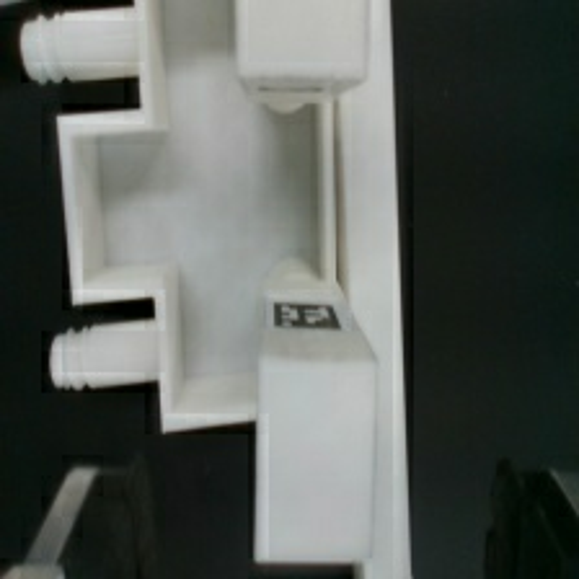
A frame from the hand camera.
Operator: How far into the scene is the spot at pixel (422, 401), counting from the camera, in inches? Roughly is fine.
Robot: I'd say 8 inches.
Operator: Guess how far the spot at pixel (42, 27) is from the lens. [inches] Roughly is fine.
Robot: That's 6 inches.
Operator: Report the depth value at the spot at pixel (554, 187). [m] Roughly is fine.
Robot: 0.19 meters or so.
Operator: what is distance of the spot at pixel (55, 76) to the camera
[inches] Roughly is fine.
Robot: Looks like 6 inches.
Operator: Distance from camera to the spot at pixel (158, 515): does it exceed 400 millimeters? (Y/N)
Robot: N
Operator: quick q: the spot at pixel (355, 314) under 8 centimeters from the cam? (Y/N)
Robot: N
